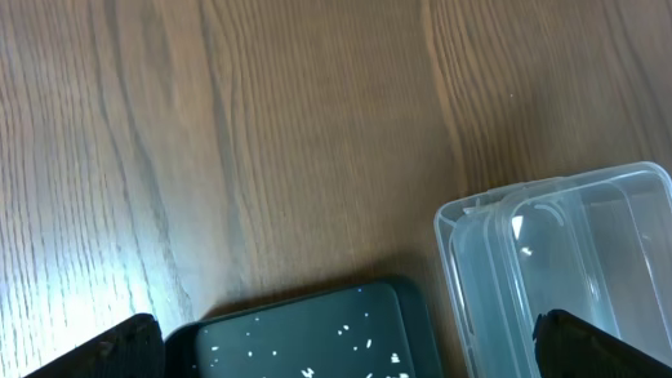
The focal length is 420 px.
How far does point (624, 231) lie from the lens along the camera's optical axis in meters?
0.327

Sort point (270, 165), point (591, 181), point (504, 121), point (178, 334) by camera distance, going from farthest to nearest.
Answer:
point (504, 121)
point (270, 165)
point (178, 334)
point (591, 181)

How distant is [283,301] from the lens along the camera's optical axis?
0.321 metres

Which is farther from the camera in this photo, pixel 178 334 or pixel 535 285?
pixel 535 285

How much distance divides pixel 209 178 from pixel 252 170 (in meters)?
0.033

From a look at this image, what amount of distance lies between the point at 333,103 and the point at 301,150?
4.9cm

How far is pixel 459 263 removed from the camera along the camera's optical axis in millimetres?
348

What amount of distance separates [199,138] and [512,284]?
252mm

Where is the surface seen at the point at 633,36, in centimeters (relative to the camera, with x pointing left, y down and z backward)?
(-30.6, -15.6, -41.8)

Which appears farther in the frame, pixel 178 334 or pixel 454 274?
pixel 454 274

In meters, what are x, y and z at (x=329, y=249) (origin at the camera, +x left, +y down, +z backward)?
(0.005, 0.049, -0.339)

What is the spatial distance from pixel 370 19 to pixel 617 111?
0.259 metres

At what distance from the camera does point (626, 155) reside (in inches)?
15.68

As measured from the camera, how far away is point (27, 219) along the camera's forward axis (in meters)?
0.307

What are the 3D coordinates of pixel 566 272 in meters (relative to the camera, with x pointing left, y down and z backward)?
(-0.208, 0.075, -0.371)

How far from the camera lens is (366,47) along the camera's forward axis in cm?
36.8

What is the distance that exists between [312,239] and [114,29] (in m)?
0.231

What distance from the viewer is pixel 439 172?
36.4 centimetres

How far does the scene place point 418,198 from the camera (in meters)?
0.358

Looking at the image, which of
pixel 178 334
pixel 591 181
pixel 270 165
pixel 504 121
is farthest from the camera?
pixel 504 121

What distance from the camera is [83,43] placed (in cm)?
33.0

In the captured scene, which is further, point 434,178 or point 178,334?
point 434,178

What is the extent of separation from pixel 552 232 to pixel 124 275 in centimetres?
35.9
